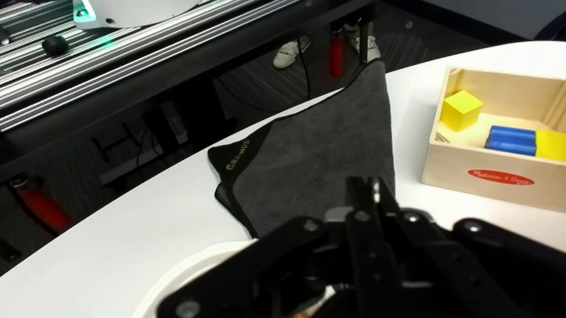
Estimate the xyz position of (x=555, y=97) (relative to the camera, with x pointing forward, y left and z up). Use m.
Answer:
(0.385, -0.292, 0.066)

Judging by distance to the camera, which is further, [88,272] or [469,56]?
[469,56]

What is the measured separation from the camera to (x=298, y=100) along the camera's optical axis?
169.2cm

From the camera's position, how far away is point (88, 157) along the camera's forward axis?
1631 millimetres

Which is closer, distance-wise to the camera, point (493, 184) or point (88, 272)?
point (493, 184)

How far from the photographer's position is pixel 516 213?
341 millimetres

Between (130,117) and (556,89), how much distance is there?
45.0cm

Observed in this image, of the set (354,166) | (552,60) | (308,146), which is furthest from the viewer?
(552,60)

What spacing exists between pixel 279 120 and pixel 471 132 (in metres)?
0.229

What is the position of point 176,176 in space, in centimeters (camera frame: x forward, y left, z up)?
(44.0, 12.6, -2.1)

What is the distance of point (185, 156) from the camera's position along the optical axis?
1.538 meters

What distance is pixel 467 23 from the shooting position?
5.846ft

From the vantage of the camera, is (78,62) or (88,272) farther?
(78,62)

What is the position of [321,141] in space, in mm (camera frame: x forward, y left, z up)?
(432, -45, 20)

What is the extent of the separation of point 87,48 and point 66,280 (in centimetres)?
24.3

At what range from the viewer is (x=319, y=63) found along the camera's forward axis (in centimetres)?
188.1

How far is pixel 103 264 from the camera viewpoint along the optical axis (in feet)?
1.221

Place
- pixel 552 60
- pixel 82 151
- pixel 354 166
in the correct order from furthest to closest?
pixel 82 151, pixel 552 60, pixel 354 166

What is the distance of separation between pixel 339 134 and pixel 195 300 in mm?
360

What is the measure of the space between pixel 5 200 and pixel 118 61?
1462 mm

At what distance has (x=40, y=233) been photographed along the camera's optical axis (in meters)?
1.369

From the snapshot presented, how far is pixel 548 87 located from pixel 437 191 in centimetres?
16.5

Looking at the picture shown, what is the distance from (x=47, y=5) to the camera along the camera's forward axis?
51.9cm
